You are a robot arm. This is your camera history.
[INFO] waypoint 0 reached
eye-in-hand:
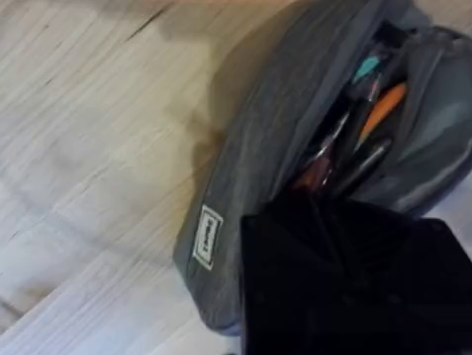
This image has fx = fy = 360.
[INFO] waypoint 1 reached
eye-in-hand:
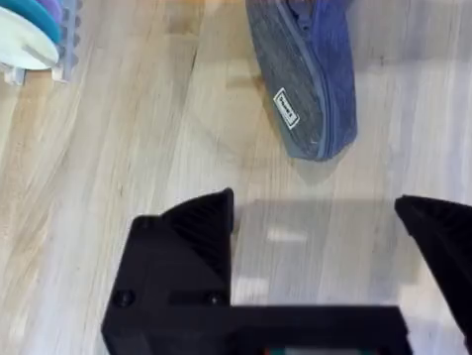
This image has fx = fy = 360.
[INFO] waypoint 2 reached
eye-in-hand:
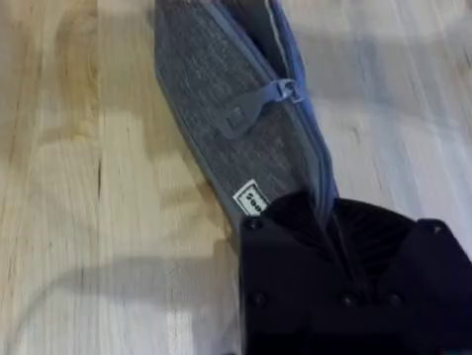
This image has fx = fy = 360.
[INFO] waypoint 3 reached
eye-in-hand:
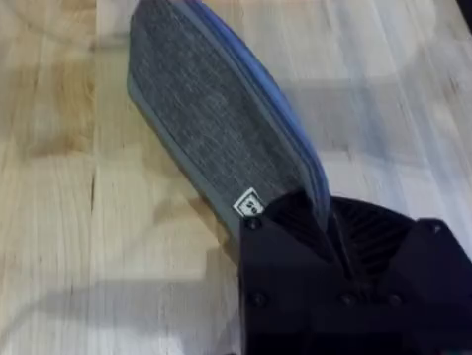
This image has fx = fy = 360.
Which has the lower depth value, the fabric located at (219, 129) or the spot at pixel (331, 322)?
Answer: the spot at pixel (331, 322)
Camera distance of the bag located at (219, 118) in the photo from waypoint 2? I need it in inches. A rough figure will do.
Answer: About 8 inches from the camera.
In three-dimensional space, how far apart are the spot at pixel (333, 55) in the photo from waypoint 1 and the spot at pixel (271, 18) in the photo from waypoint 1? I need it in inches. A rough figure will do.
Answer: About 3 inches apart.
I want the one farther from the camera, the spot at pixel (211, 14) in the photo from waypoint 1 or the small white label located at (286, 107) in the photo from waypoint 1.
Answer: The spot at pixel (211, 14) in the photo from waypoint 1 is more distant.
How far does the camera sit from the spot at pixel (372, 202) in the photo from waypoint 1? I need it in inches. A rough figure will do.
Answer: I'd estimate 15 inches.
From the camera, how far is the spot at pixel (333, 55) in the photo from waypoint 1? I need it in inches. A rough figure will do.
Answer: Around 13 inches.
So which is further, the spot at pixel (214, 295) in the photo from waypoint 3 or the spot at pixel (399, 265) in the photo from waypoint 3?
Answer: The spot at pixel (214, 295) in the photo from waypoint 3 sits farther back.
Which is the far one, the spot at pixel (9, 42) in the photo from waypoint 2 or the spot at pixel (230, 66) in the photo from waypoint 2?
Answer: Farther: the spot at pixel (9, 42) in the photo from waypoint 2
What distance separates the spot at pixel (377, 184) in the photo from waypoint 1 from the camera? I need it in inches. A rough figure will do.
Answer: Looks like 15 inches.
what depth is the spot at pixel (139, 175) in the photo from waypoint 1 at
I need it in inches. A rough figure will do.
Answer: Roughly 17 inches from the viewpoint.
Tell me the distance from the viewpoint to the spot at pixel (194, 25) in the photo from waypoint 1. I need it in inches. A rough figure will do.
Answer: Its depth is about 17 inches.
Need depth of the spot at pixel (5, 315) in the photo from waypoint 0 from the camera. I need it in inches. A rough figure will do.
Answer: Looks like 10 inches.
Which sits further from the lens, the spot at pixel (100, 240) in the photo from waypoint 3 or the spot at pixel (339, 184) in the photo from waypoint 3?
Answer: It would be the spot at pixel (339, 184) in the photo from waypoint 3.
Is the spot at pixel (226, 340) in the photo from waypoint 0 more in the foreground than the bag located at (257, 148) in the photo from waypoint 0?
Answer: No.
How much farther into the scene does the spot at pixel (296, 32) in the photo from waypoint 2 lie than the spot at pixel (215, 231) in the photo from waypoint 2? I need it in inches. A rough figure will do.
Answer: About 3 inches.
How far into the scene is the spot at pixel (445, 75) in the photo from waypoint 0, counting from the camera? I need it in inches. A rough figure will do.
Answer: 8 inches.
